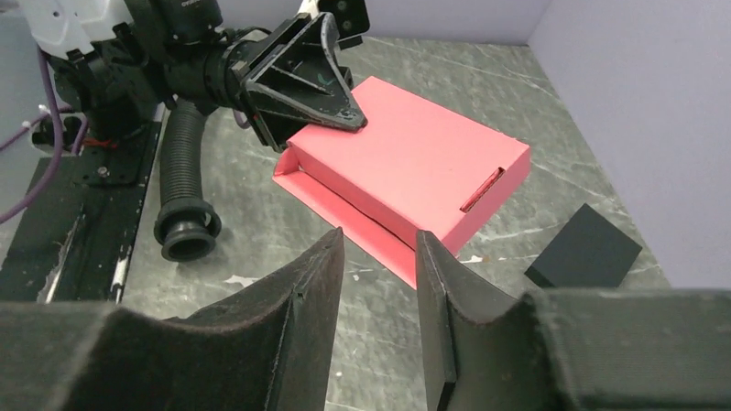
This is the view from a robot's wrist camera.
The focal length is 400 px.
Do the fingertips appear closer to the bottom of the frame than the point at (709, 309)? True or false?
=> False.
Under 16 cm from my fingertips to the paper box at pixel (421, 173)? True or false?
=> True.
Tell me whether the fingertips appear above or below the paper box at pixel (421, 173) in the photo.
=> Below.
